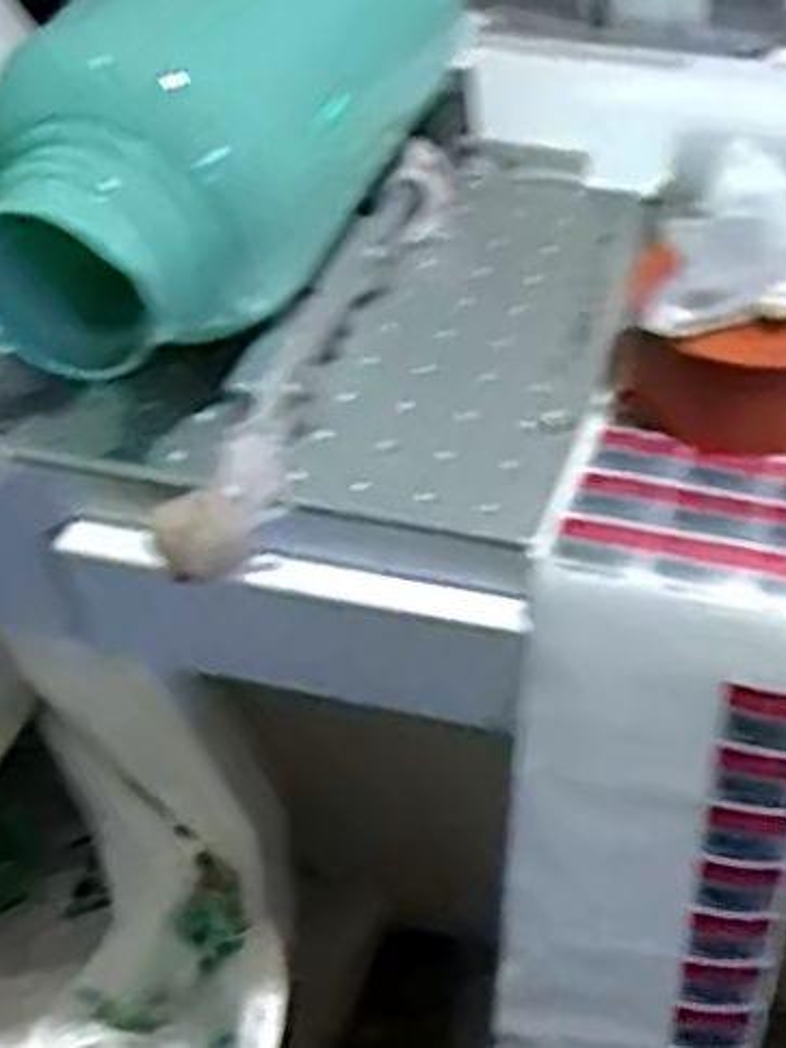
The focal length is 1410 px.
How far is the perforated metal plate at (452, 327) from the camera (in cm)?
61.7
